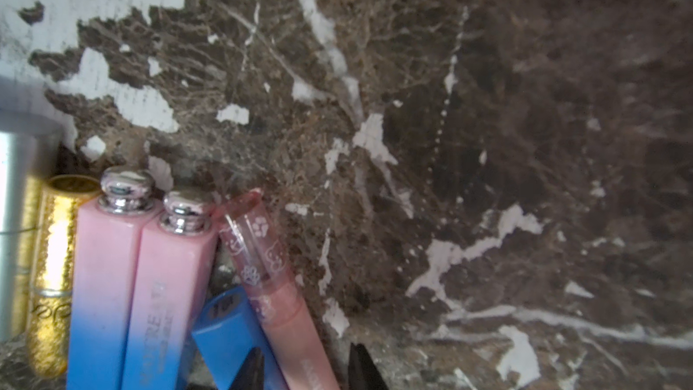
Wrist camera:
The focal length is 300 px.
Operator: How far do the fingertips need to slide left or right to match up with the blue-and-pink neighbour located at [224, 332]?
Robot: left 1.1 inches
